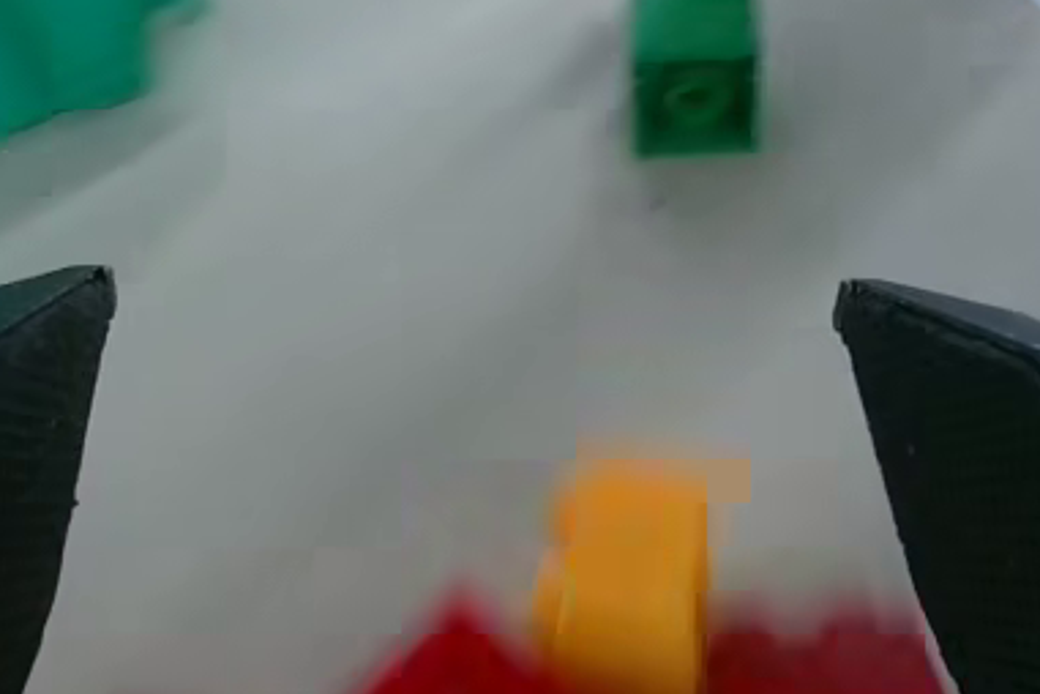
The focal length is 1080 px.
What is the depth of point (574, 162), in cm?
28.5
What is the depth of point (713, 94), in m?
0.267
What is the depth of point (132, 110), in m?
0.359
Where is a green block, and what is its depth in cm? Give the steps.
Position in the image: (694, 42)
Edge pixels: (634, 68), (757, 64)
Size in pixels = √((757 - 634)² + (68 - 64)²) = 123 px
Actual size ≈ 2.9 cm
Depth = focal length × actual size / size in pixels = 1080 × 2.9 / 123 = 25.5 cm
